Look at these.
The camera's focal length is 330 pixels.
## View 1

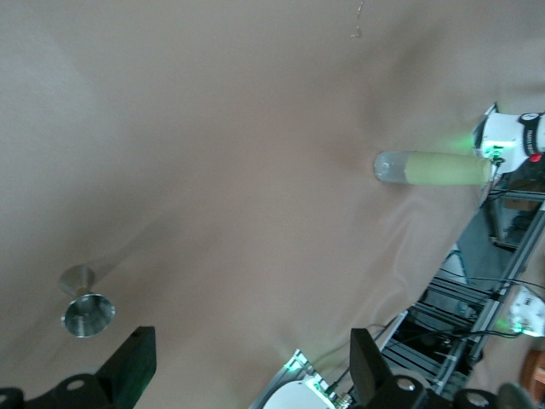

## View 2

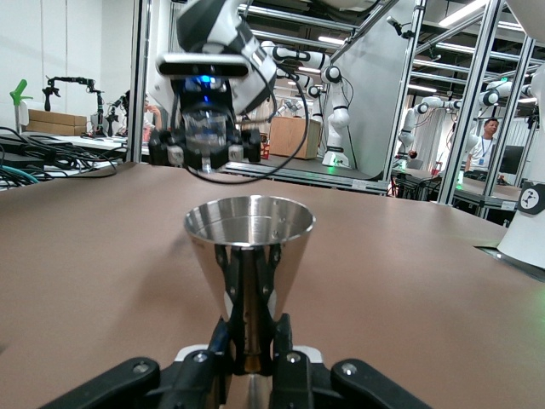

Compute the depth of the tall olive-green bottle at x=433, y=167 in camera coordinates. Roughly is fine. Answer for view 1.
26 inches, roughly.
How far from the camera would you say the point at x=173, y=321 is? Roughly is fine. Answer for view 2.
Depth: 11 inches.
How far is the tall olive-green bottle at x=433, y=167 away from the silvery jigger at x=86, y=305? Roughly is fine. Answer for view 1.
Around 25 inches, point to point.
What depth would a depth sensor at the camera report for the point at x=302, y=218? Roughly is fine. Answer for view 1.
It's roughly 26 inches from the lens.
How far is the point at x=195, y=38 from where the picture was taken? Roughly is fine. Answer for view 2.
Roughly 15 inches from the viewpoint.
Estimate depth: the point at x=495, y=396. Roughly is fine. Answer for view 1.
4 inches or so.
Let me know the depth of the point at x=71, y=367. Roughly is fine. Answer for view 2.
Its depth is about 8 inches.
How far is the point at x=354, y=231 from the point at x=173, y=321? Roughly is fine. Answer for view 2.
That's roughly 18 inches.
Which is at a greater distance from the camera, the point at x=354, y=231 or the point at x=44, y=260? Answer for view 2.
Probably the point at x=354, y=231.
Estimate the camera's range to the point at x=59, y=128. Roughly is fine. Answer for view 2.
I'd estimate 81 inches.
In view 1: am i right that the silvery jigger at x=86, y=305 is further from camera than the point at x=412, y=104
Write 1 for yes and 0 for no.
0
